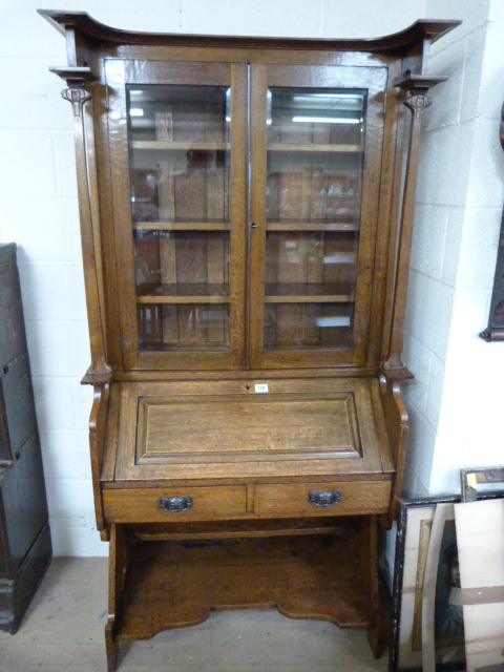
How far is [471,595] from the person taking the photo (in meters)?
1.34

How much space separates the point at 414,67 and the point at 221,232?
67 cm

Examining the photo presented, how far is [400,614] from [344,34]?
184 centimetres

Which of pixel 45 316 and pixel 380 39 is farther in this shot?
pixel 45 316

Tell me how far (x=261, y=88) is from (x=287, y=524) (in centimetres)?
147

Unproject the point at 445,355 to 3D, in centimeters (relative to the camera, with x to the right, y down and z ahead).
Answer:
(55, 6, 140)

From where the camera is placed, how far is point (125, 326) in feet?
4.75

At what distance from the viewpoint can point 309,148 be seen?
1.42m

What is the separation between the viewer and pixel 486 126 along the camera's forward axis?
48.9 inches

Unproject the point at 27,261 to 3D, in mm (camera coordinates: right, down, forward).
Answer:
(-786, -259, 1709)

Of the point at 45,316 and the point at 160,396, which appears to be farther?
the point at 45,316

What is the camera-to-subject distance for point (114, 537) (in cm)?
154

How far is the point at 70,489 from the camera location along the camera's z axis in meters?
1.94

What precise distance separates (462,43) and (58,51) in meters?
1.22

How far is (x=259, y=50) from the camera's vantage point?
50.8 inches

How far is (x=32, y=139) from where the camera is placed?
1.61 metres

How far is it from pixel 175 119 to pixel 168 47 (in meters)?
0.19

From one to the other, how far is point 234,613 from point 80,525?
71 cm

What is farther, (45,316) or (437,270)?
(45,316)

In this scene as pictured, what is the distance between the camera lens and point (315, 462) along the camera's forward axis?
1417 mm

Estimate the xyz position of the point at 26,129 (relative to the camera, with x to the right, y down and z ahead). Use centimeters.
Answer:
(-74, -68, 161)
